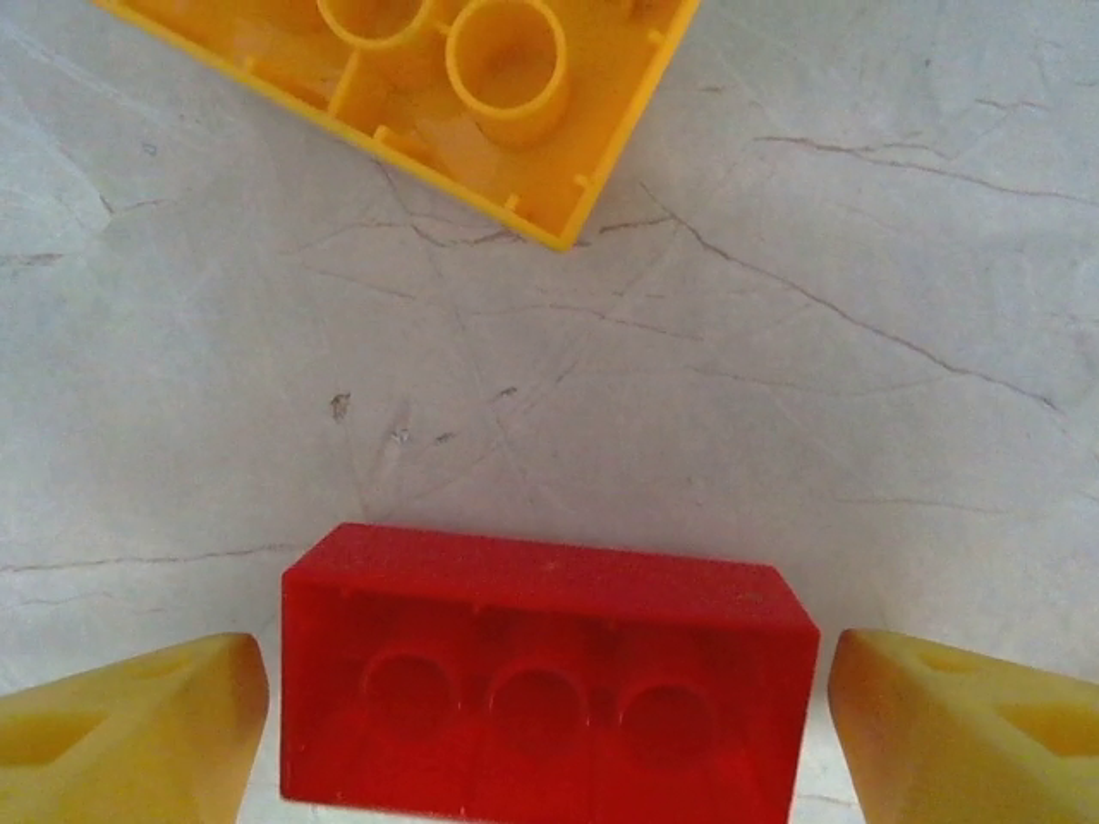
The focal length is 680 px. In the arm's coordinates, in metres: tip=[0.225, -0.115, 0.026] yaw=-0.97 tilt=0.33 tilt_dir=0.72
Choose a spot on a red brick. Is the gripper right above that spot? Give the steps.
Red brick: pixel (543, 593)
Spot straight below the gripper: (545, 669)
Gap right in the picture ≈ 0.000 m
Gap up in the picture ≈ 0.014 m
Picture right, in the arm's axes = (cos(yaw), sin(yaw)) = (cos(-0.97), sin(-0.97)) = (0.565, -0.825)
Picture up, in the arm's axes = (-sin(yaw), cos(yaw)) = (0.825, 0.565)
Move = gap right × picture right + gap up × picture up = 0.000 × (0.565, -0.825) + 0.014 × (0.825, 0.565) = (0.012, 0.008) m
Target = tip + move = (0.225, -0.115) + (0.012, 0.008) = (0.237, -0.107) m
Length of the move = √(0.012² + 0.008²) = 0.014 m
Lined up (within 0.02 m)? 0.014 < 0.02, so yes
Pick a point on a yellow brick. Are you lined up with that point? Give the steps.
Yellow brick: pixel (464, 86)
Spot straight below the gripper: (545, 669)
Gap right in the picture ≈ -0.008 m
Gap up in the picture ≈ 0.073 m
Picture right, in the arm's axes = (cos(yaw), sin(yaw)) = (cos(-0.97), sin(-0.97)) = (0.565, -0.825)
Picture up, in the arm's axes = (-sin(yaw), cos(yaw)) = (0.825, 0.565)
Move = gap right × picture right + gap up × picture up = -0.008 × (0.565, -0.825) + 0.073 × (0.825, 0.565) = (0.056, 0.048) m
Target = tip + move = (0.225, -0.115) + (0.056, 0.048) = (0.281, -0.067) m
Length of the move = √(0.056² + 0.048²) = 0.074 m
Lined up (within 0.02 m)? 0.074 ≥ 0.02, so no
